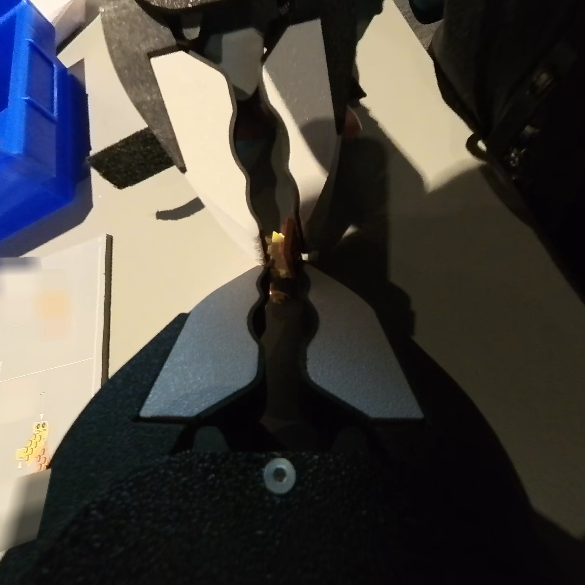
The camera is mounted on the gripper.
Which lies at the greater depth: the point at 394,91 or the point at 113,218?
the point at 113,218
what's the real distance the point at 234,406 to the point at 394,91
203 millimeters
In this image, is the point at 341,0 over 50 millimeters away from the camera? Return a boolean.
true
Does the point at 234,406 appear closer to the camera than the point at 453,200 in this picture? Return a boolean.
true
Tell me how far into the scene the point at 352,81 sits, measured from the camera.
183 millimeters
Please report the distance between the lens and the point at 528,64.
102 millimeters
